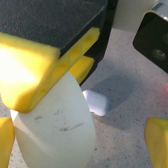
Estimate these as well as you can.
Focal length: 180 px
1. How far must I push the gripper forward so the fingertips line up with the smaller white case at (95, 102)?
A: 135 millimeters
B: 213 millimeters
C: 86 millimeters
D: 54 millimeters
B
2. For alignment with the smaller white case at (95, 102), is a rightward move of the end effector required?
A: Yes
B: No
A
